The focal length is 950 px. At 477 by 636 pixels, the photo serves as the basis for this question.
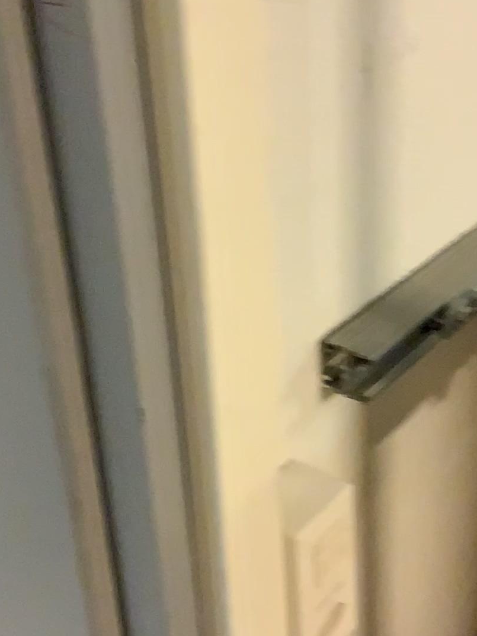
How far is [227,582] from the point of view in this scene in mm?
595

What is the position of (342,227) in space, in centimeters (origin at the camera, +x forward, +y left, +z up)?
(70, -8, 7)

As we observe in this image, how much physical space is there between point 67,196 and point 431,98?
391 millimetres

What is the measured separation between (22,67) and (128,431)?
205 millimetres

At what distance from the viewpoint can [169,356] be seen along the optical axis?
1.73 ft

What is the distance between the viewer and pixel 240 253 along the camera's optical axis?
0.52 m

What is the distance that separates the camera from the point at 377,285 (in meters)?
0.75

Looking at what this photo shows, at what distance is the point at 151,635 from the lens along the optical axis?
24.1 inches

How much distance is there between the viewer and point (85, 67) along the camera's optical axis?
445 mm

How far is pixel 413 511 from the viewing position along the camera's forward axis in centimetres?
94

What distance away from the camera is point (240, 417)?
56 cm

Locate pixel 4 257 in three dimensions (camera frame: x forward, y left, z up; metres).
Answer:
(0.52, 0.12, 0.03)

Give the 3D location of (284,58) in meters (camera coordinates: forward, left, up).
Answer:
(0.57, -0.03, 0.16)

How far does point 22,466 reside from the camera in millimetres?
590
